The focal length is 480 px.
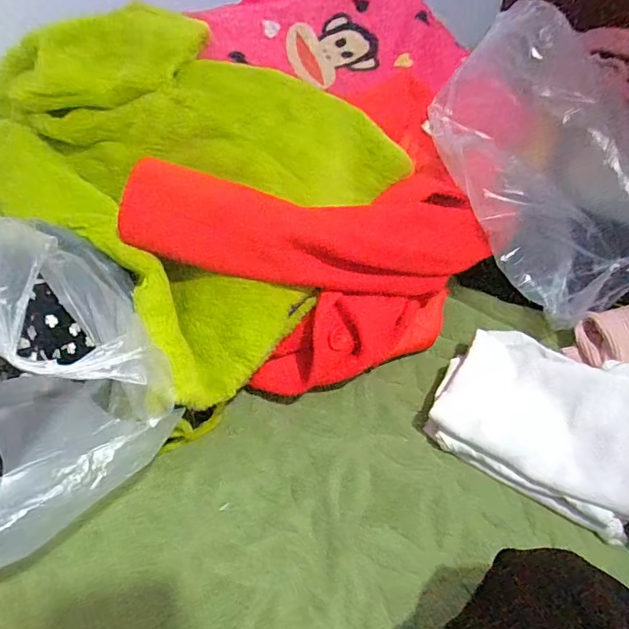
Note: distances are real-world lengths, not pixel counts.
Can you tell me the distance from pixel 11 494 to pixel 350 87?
28.38 inches

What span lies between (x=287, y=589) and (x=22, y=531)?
26.7 cm

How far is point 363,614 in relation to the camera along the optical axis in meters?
0.485

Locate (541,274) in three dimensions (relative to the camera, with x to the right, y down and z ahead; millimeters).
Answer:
(316, -55, 666)

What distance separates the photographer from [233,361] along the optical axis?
55.8cm

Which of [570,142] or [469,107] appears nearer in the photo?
[570,142]

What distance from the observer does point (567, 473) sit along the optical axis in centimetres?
54.2

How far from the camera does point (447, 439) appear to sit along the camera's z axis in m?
0.591

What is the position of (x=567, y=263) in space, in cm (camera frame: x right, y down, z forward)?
(35.0, -7.0, 66.3)

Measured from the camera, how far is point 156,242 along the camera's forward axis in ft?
1.949

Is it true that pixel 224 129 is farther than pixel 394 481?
Yes

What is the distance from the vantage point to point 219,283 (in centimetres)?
57.4

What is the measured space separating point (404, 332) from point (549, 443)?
226 mm

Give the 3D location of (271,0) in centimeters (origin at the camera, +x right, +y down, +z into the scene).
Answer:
(-7.3, -54.5, 88.3)

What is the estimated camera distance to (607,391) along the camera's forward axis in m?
0.567

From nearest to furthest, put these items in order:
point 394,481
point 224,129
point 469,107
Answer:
point 394,481, point 224,129, point 469,107

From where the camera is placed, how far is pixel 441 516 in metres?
0.546

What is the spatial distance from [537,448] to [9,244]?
0.611 meters

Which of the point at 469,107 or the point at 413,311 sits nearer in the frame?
the point at 413,311

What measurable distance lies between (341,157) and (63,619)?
605mm

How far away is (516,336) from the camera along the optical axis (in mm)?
665

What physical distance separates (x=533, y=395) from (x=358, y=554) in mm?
287

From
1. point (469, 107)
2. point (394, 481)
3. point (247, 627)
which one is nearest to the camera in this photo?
point (247, 627)
